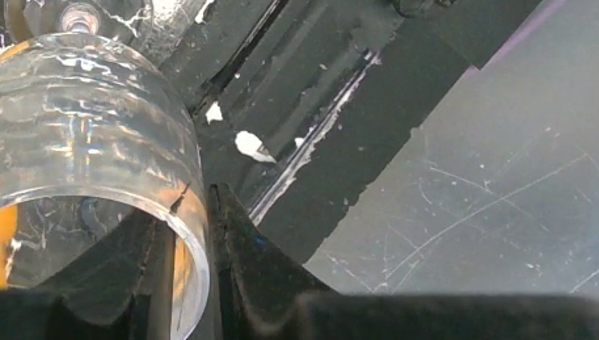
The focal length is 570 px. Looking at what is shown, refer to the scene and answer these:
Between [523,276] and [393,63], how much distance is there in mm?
215

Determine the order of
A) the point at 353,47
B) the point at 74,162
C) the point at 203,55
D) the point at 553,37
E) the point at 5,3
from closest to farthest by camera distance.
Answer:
1. the point at 74,162
2. the point at 5,3
3. the point at 203,55
4. the point at 353,47
5. the point at 553,37

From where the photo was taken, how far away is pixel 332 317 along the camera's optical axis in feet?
0.114

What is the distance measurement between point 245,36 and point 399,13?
3.44 inches

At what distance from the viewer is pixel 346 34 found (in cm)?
32.2

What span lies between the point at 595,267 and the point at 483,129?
17.6 cm

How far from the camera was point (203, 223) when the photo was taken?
0.117 metres

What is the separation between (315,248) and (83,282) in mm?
310

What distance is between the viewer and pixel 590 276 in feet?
1.590

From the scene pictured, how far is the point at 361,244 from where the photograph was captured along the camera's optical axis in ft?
1.296

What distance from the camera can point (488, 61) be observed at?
0.358 m

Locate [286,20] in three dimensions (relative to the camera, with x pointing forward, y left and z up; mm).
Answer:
(308, 8, 82)

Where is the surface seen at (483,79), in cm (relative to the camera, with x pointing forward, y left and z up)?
(36.5, -11.0, 5.6)

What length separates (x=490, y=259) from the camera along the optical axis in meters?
0.441

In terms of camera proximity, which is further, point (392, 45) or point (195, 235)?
point (392, 45)

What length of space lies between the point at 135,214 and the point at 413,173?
0.290m

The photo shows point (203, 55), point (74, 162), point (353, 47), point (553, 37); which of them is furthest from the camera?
point (553, 37)

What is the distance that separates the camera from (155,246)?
9.6 cm

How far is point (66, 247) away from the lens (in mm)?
137

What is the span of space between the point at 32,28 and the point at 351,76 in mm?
178

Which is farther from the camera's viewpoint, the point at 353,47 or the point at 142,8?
the point at 353,47

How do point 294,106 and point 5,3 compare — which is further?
point 294,106

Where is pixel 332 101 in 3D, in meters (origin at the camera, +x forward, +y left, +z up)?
(0.338, -0.018, 0.040)
